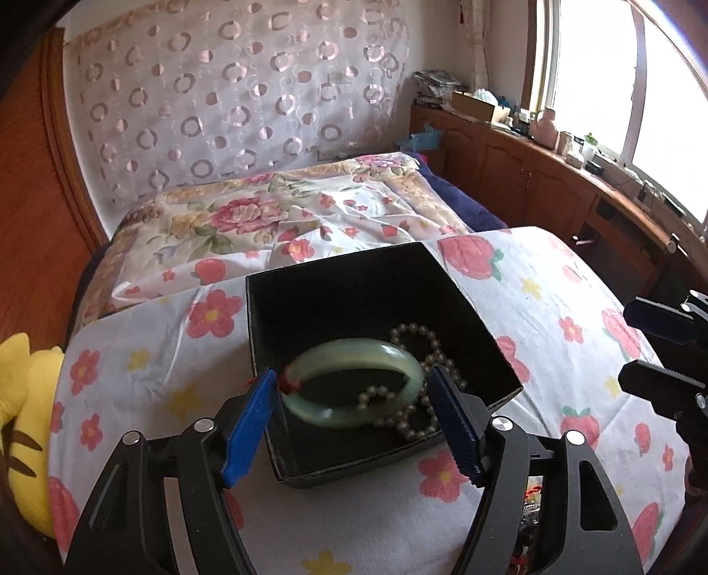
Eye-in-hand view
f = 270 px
Q1. Distance from camera to the surface at x=162, y=240 minus distance to the surface at x=312, y=279: what is it? Give it in cm. Number only.
A1. 55.7

Q2. Distance of the surface at x=312, y=279 relative to the surface at x=162, y=240? Give it in cm. Number only.
A2. 85.5

Q3. Where along the depth axis is the surface at x=136, y=226, counting from the camera? Give it in cm. Number only.
A3. 77.3

Q4. What distance separates the surface at x=384, y=83 from the camera? Give it in cm. Number only.
A4. 147.0

Q5. How far into the scene is the surface at x=316, y=279, counting from the camera? Give it in cm. Number only.
A5. 18.2

Q6. Depth estimate for the surface at x=538, y=389, please. Give it in cm. Number only.
A6. 17.1

Q7. How much distance separates the camera from the surface at x=440, y=293? Give it in cm. Number only.
A7. 17.7

Q8. Say how far the surface at x=538, y=389 is from the surface at x=440, y=293. Give it in cm. Number only.
A8. 11.6

